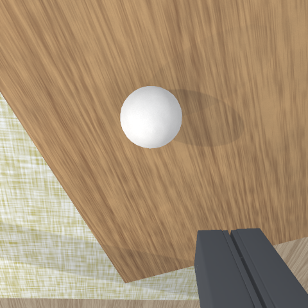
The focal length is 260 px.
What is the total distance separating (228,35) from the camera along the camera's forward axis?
0.283m

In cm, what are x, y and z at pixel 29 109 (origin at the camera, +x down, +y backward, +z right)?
(-5.2, -30.2, -14.7)

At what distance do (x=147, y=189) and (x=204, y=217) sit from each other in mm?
107

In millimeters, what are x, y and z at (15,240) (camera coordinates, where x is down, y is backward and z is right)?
(139, -410, -224)

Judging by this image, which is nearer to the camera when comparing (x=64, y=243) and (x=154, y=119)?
(x=154, y=119)

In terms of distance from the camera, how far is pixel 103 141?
0.333 meters

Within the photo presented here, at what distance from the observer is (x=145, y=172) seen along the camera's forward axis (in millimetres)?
365

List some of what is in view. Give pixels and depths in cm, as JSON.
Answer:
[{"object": "ball", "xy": [151, 117], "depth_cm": 25.3}]

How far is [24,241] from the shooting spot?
414 millimetres

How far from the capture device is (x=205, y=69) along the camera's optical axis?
0.299 metres

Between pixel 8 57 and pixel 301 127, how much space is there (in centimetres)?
35.8

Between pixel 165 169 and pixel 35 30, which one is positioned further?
pixel 165 169

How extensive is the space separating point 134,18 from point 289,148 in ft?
0.852

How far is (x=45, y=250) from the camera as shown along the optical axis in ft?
1.406

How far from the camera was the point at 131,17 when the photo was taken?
0.867 feet

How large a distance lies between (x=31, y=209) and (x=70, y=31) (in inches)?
10.16

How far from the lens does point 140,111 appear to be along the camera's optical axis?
0.835ft

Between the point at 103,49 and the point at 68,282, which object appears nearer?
the point at 103,49
